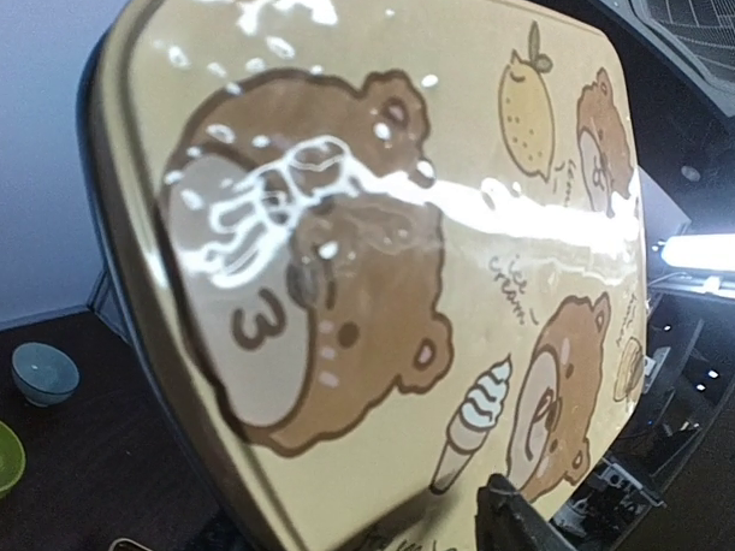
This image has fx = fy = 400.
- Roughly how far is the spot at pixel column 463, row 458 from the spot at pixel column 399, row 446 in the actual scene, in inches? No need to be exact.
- 1 in
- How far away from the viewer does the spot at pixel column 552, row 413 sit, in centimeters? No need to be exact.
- 11 cm
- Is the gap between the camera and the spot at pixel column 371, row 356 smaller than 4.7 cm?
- nope
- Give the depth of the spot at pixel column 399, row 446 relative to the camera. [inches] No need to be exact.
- 3 in
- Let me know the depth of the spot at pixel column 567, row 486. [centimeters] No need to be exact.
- 13 cm
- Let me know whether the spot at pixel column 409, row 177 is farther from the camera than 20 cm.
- nope
